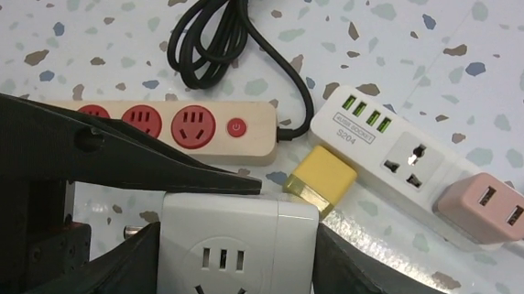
- Imagine someone sliding the yellow charger over to the white adapter plug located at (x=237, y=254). Right or left, in the image?
A: right
B: left
- B
- Which direction on screen, down or up, brings the white adapter plug to the yellow charger?
A: down
B: up
- B
- depth check: moving the white adapter plug to the yellow charger, does it go closer to the camera or farther from it?
A: farther
B: closer
- A
